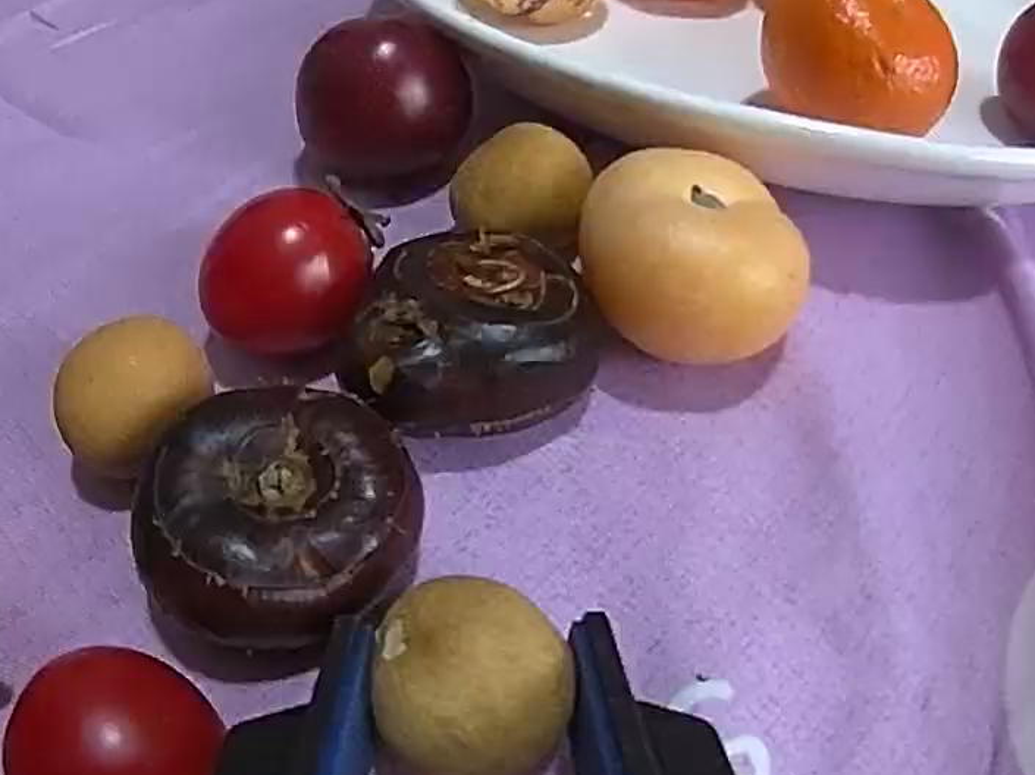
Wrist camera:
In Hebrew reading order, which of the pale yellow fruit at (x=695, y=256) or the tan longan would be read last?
The tan longan
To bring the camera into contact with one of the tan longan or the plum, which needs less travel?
The tan longan
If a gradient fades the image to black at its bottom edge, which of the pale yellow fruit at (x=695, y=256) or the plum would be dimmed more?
The pale yellow fruit
